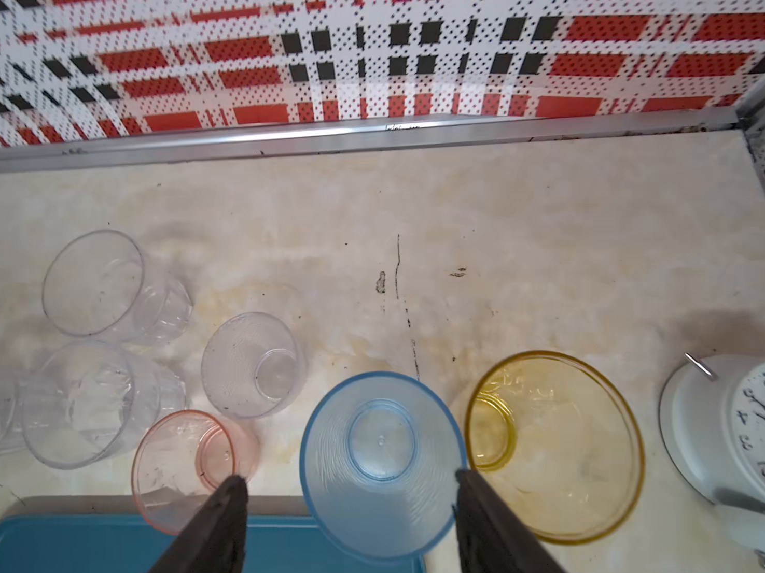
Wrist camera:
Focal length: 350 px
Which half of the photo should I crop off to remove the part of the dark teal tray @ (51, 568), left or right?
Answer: Left.
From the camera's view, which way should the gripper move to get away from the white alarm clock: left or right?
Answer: Left.
